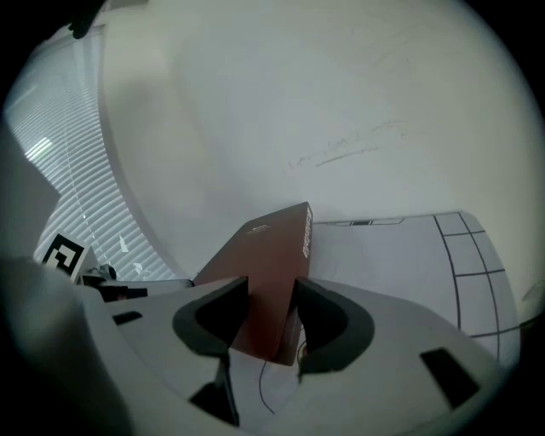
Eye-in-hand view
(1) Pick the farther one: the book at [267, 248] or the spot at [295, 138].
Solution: the spot at [295, 138]
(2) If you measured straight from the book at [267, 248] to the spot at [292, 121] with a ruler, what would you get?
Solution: about 21.2 cm
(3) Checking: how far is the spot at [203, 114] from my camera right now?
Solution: about 28.9 cm
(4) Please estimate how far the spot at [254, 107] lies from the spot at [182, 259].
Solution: about 42.7 cm
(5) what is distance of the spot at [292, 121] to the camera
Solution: about 19.3 cm
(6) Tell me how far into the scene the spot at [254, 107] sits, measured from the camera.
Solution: about 21.2 cm
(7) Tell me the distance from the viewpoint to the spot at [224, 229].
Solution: about 42.7 cm
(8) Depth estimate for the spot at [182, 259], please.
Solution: about 32.3 cm
